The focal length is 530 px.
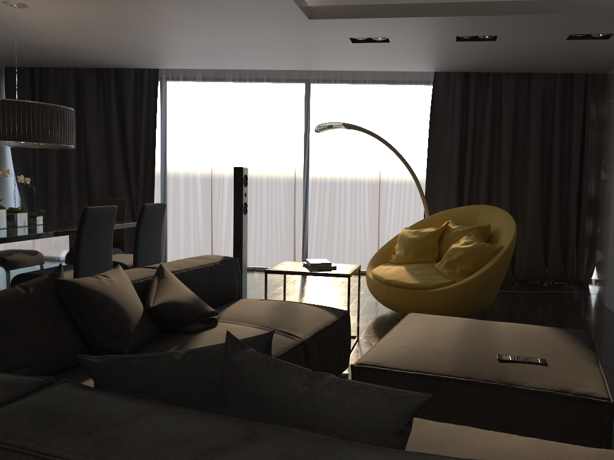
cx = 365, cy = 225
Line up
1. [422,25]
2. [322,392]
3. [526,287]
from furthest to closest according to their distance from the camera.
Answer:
1. [526,287]
2. [422,25]
3. [322,392]

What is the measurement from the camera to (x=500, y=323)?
288 cm

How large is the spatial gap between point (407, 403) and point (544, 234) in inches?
229

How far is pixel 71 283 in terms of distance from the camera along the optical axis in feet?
6.87

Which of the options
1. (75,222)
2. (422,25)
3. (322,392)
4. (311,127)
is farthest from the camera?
(311,127)

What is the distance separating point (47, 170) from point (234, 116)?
249cm

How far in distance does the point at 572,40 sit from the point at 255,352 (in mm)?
4534

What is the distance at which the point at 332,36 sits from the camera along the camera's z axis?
4794 millimetres

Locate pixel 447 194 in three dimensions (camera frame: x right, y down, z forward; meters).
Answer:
(0.99, -0.37, 6.36)

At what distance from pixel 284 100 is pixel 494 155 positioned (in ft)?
8.93

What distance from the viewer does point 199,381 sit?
1.24m

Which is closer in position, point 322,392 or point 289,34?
point 322,392

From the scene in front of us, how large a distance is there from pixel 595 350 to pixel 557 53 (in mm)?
3506

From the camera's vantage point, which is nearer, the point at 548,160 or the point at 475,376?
the point at 475,376

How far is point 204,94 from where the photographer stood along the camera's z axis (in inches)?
268

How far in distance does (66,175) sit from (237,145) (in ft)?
7.31

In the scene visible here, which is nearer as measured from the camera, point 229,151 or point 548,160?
point 548,160

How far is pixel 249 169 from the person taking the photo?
6.84 m

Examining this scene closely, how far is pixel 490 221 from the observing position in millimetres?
4818

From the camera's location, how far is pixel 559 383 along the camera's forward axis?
2093mm

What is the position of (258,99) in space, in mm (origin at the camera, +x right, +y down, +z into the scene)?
(-1378, -1616, 6809)

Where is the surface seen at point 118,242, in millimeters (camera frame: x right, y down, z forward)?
(-2474, 182, 5291)

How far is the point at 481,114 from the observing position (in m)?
6.33
